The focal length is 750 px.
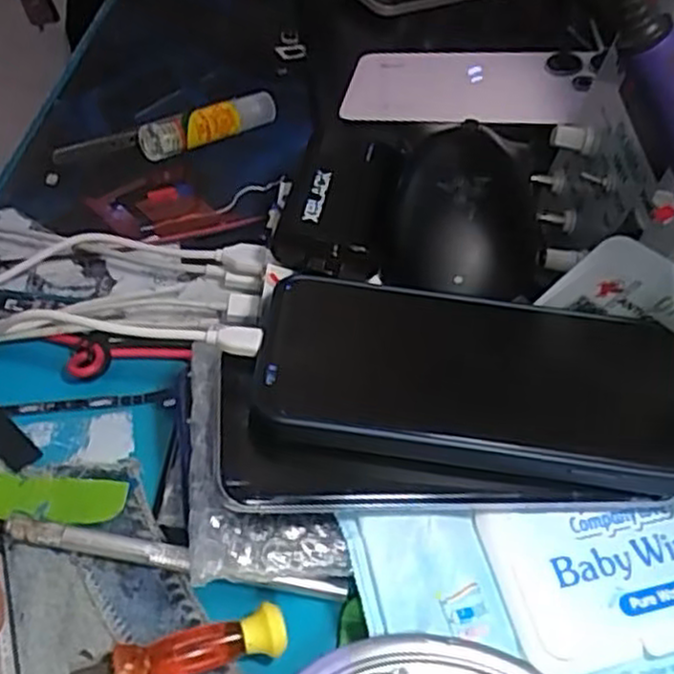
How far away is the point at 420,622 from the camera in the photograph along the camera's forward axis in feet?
0.782

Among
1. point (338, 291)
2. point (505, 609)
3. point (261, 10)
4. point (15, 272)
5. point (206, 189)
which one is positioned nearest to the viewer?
point (505, 609)

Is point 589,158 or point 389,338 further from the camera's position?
point 589,158

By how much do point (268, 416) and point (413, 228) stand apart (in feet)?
0.390

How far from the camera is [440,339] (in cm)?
30.8

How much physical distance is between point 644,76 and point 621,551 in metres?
0.150

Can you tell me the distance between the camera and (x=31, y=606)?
245mm

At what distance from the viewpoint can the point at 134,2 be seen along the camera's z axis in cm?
59.2

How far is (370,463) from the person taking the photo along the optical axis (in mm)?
250

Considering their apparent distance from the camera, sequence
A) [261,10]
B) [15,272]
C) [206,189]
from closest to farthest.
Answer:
[15,272] → [206,189] → [261,10]

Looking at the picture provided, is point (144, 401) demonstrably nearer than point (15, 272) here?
Yes

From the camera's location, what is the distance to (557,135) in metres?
0.370

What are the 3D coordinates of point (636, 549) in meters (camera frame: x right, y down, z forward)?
(0.099, 0.070, 0.254)

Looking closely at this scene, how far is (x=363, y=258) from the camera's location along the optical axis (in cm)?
31.8

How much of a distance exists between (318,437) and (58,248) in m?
0.189

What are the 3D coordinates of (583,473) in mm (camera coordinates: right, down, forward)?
(80, 44, 248)

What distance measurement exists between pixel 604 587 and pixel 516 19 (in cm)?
44.7

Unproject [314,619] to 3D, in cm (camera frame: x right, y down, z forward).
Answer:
(-0.8, 9.7, 26.0)

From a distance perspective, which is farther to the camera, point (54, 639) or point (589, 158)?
point (589, 158)

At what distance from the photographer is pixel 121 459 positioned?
0.285 metres

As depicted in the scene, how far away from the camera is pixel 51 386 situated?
0.309 m

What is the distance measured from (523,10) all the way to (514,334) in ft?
1.178

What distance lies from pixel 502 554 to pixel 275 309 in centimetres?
13.3
